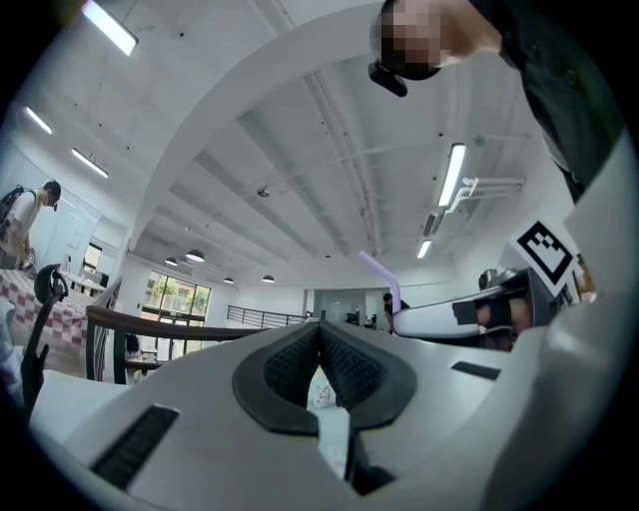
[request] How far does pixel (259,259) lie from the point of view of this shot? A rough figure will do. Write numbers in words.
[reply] six hundred twenty-seven centimetres
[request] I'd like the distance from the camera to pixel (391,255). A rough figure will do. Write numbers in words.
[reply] five hundred eleven centimetres
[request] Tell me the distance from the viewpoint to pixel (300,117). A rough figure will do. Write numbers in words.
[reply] one hundred sixty centimetres
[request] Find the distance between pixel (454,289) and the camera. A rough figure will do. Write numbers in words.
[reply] three hundred ninety centimetres
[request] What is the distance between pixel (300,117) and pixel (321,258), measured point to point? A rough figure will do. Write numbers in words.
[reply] four hundred ninety-one centimetres
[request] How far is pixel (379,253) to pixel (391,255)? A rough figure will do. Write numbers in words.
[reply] fifty-one centimetres
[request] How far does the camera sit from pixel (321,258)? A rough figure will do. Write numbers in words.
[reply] six hundred two centimetres
